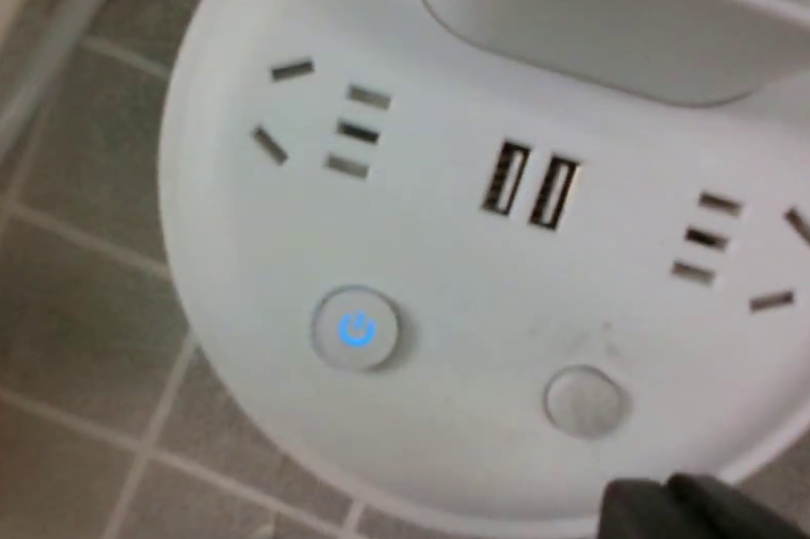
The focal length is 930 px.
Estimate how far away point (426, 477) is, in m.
0.176
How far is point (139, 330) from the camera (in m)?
0.205
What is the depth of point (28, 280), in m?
0.206
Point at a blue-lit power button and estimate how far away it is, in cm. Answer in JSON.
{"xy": [356, 331], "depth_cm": 16.9}
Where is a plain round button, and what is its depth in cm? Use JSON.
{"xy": [583, 399], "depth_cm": 16.9}
